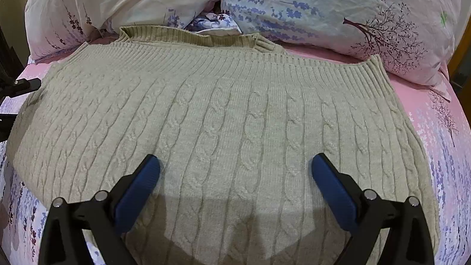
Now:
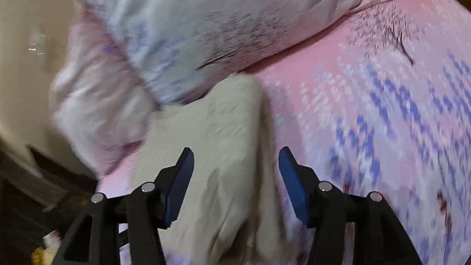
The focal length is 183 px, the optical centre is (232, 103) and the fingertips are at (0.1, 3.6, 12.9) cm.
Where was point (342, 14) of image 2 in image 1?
[428, 84]
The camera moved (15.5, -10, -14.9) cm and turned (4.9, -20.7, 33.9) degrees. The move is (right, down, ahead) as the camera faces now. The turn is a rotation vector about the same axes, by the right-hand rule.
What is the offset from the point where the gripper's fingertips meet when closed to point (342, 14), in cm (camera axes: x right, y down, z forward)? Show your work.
Same point in image 1: (428, 84)
Lens distortion: too large to triangulate
Estimated depth ≈ 21.1 cm
Right of the camera ≈ 16.3 cm
Down from the camera ≈ -13.3 cm
From the fingertips = (right, down, depth) - fingertips = (16.3, -13.3, 21.1) - (0.1, 3.6, 12.9) = (16.2, -16.9, 8.2) cm
Would the fingertips close on that exact spot? no
